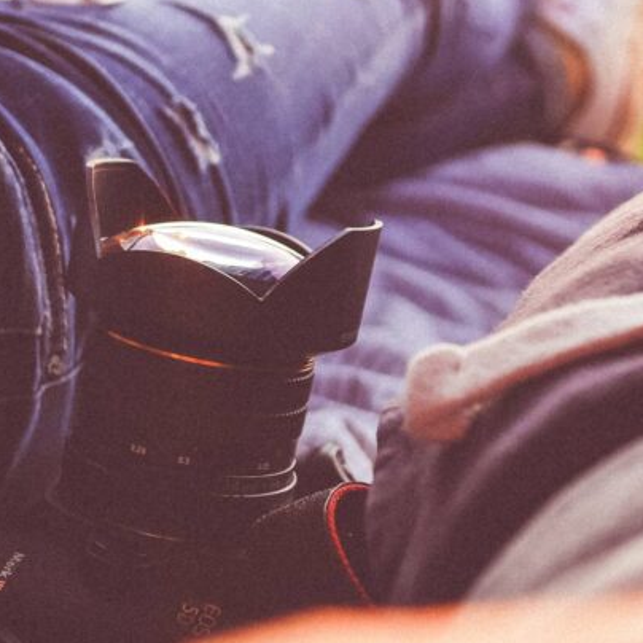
1. depth of the black dslr camera seen at (188, 438)
(A) 616 mm
(B) 286 mm
A
2. What's the grasp width for the camera lens seen at (202, 374)?
(A) 148 mm
(B) 75 mm
B
3. Please compute the straight-line distance between the camera lens seen at (202, 374) and the black dslr camera seen at (188, 438).
(A) 24 mm
(B) 35 mm
A
4. How far is the camera lens seen at (202, 374) from me, looking through this camera?
(A) 606 mm
(B) 1297 mm
A
